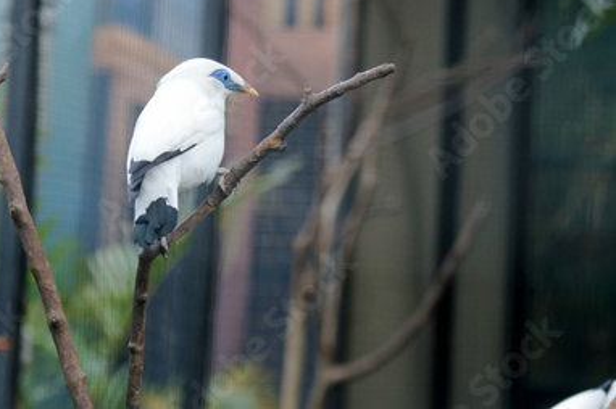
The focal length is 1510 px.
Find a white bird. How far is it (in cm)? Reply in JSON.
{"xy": [178, 142], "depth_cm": 152.4}
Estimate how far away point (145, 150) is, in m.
1.502
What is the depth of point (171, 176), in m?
1.522
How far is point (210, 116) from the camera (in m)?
1.547
